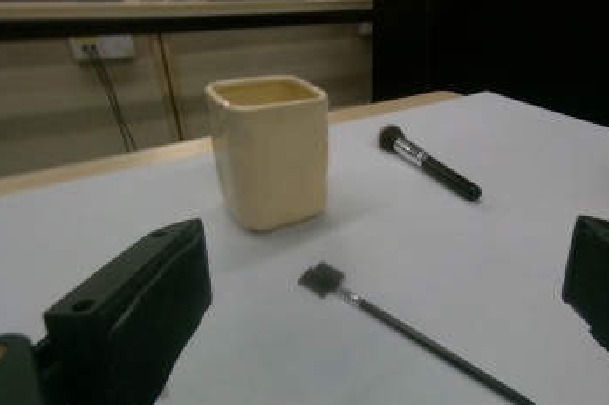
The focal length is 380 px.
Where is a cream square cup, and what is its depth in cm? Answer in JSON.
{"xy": [269, 154], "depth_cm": 27.9}
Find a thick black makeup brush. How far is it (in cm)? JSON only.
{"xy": [431, 164], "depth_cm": 41.3}
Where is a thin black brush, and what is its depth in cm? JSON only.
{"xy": [414, 336], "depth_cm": 23.4}
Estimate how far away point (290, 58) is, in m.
1.659
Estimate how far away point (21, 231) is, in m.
0.312
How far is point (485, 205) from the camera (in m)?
0.373
